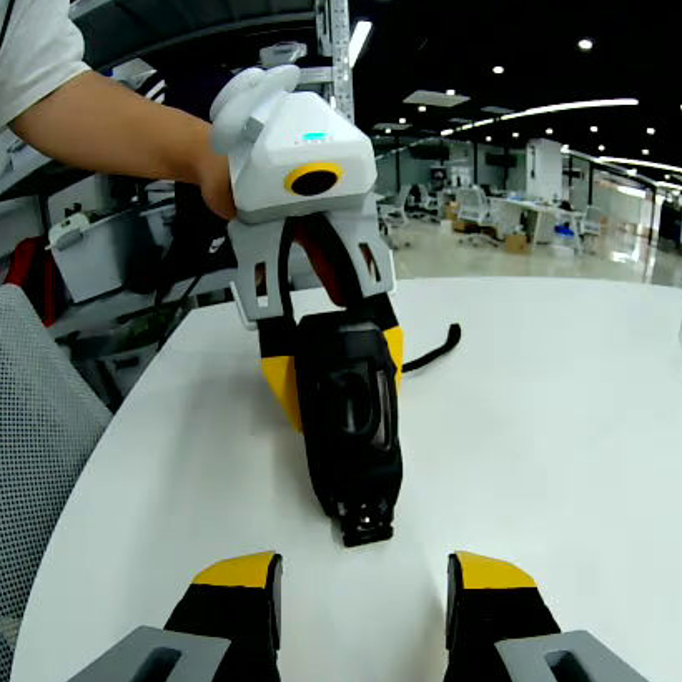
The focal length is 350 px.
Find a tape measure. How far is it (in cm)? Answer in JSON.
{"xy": [351, 415], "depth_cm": 15.3}
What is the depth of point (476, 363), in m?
0.294
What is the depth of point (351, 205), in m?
0.184
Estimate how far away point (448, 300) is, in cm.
42.9
